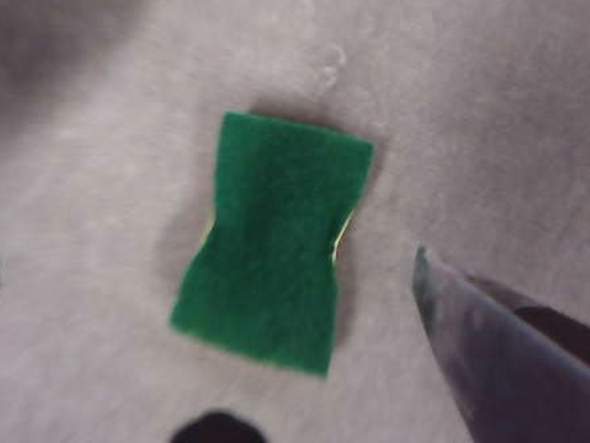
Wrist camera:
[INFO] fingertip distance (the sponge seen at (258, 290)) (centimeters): 12.2
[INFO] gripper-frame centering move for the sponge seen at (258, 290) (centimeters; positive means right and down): (2.1, 7.5)
